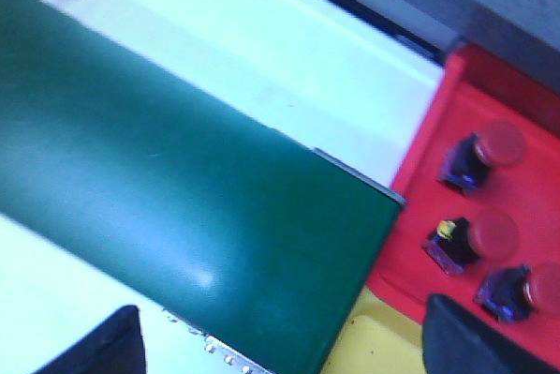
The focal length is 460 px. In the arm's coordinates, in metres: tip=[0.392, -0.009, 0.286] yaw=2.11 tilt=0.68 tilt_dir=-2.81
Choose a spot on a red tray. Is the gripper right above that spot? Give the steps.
Red tray: pixel (536, 221)
Where the gripper would land: (241, 349)
Gap right in the picture ≈ 0.279 m
Gap up in the picture ≈ 0.113 m
Picture right, in the arm's axes = (cos(yaw), sin(yaw)) = (cos(2.11), sin(2.11)) = (-0.513, 0.858)
Picture up, in the arm's axes = (-sin(yaw), cos(yaw)) = (-0.858, -0.513)
Move = gap right × picture right + gap up × picture up = 0.279 × (-0.513, 0.858) + 0.113 × (-0.858, -0.513) = (-0.240, 0.181) m
Target = tip + move = (0.392, -0.009) + (-0.240, 0.181) = (0.152, 0.172) m
Length of the move = √((-0.240)² + 0.181²) = 0.301 m
Lined up (within 0.02 m)? 0.301 ≥ 0.02, so no
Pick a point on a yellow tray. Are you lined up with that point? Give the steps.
Yellow tray: pixel (367, 371)
Where the gripper would land: (241, 349)
Gap right in the picture ≈ 0.109 m
Gap up in the picture ≈ -0.017 m
Picture right, in the arm's axes = (cos(yaw), sin(yaw)) = (cos(2.11), sin(2.11)) = (-0.513, 0.858)
Picture up, in the arm's axes = (-sin(yaw), cos(yaw)) = (-0.858, -0.513)
Move = gap right × picture right + gap up × picture up = 0.109 × (-0.513, 0.858) + (-0.017) × (-0.858, -0.513) = (-0.041, 0.102) m
Target = tip + move = (0.392, -0.009) + (-0.041, 0.102) = (0.351, 0.093) m
Length of the move = √((-0.041)² + 0.102²) = 0.110 m
Lined up (within 0.02 m)? 0.110 ≥ 0.02, so no
